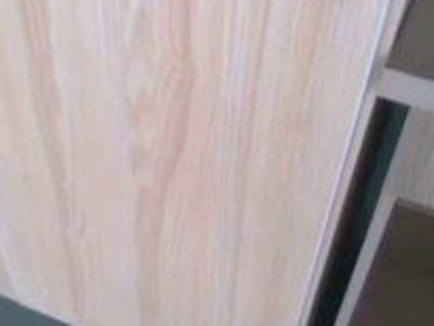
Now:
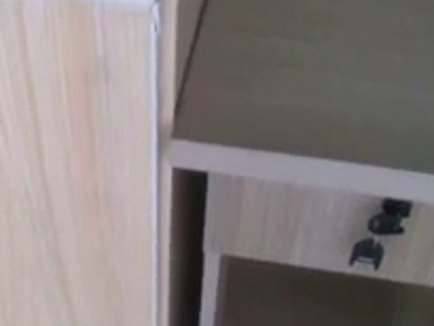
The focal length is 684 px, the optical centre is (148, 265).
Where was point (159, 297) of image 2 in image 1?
[327, 230]
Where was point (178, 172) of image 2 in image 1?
[380, 104]
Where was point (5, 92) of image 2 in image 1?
[244, 1]
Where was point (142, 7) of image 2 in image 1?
out of view
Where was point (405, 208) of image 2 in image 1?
out of view
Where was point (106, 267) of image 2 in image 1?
[286, 191]
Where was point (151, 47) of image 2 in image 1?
out of view
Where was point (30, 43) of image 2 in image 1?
out of view
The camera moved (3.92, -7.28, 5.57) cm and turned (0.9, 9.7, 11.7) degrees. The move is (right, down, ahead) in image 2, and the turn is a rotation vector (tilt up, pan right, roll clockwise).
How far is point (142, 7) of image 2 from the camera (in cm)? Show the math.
Same point in image 1: out of view, so can't triangulate
Estimated depth ≈ 36.8 cm
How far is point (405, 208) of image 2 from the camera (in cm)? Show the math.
Same point in image 1: out of view, so can't triangulate
Estimated depth ≈ 45.7 cm
